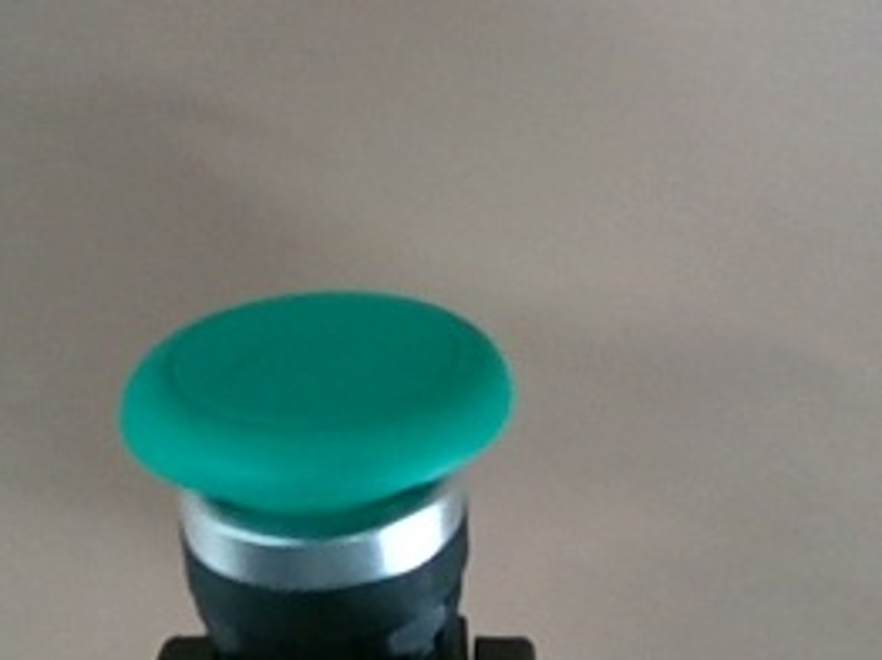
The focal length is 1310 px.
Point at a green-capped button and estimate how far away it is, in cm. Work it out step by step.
Pixel: (297, 409)
Edge pixels: (133, 449), (499, 358)
Size in pixels = sqrt((499 - 133)**2 + (449 - 358)**2) = 377 px
Real size ~ 3.8 cm
Distance from the camera = focal length * real size / size in pixels = 1310 * 3.8 / 377 = 13.2 cm
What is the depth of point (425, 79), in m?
0.203
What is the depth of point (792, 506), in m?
0.219
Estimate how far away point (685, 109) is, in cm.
20.0
